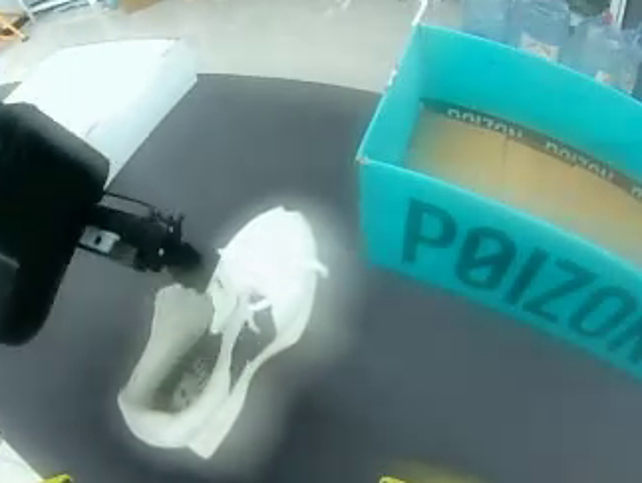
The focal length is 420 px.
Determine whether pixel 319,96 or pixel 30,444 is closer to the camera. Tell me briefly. Pixel 30,444 is closer to the camera.
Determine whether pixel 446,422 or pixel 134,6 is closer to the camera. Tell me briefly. Pixel 446,422 is closer to the camera.
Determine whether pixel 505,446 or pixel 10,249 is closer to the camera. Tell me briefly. Pixel 10,249 is closer to the camera.
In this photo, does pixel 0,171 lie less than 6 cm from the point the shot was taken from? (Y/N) N
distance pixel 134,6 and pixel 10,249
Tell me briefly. About 365.1 cm apart.
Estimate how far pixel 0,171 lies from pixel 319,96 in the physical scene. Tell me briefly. It's about 57.6 cm.
